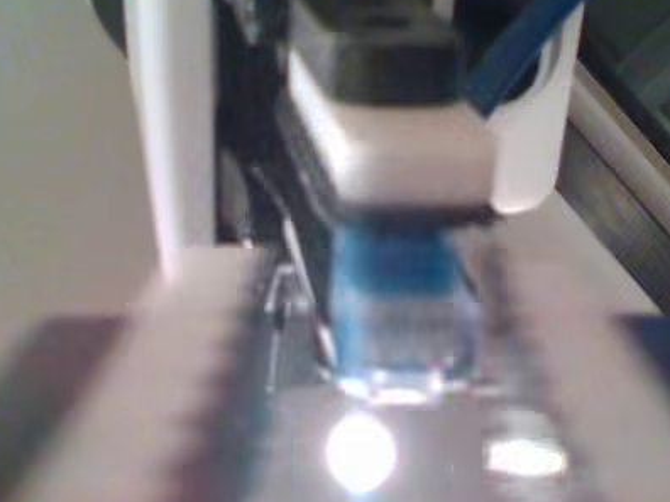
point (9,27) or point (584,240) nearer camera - point (9,27)
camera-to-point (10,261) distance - 1.31 metres
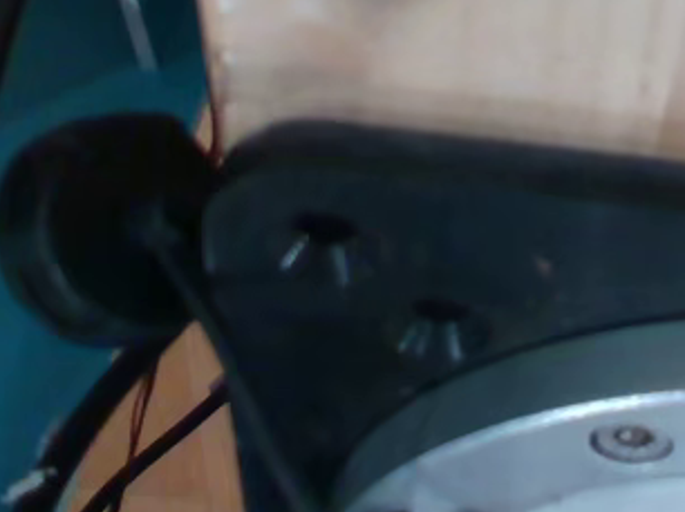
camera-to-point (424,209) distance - 0.13 metres
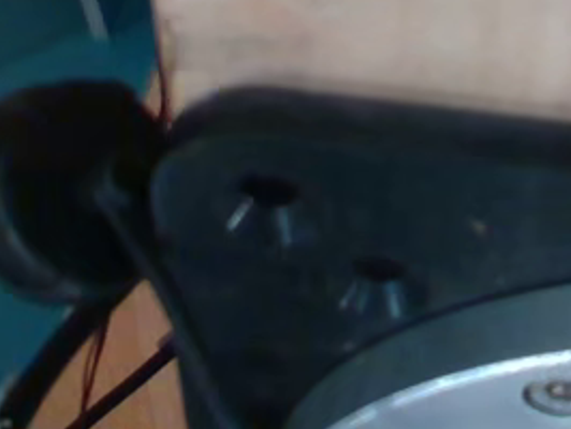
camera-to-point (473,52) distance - 0.12 metres
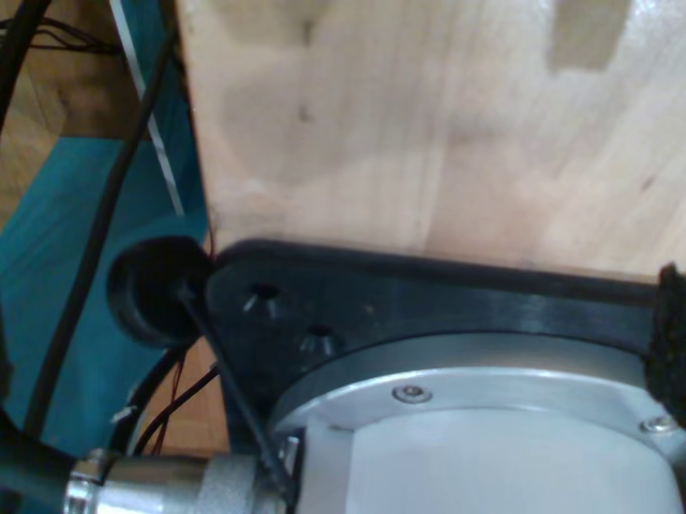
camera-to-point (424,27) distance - 0.09 metres
